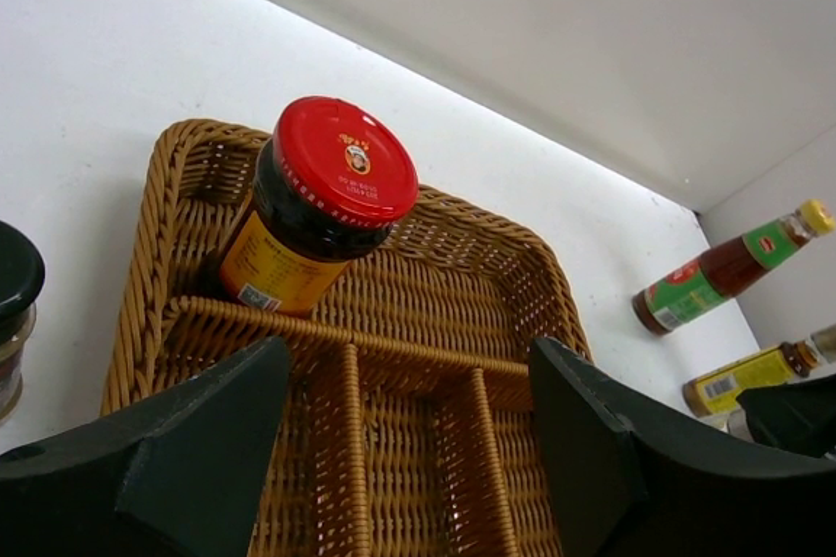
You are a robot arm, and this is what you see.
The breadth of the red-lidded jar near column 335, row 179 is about 6 cm.
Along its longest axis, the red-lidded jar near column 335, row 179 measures 10 cm.
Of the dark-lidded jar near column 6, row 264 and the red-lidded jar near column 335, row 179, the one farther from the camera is the red-lidded jar.
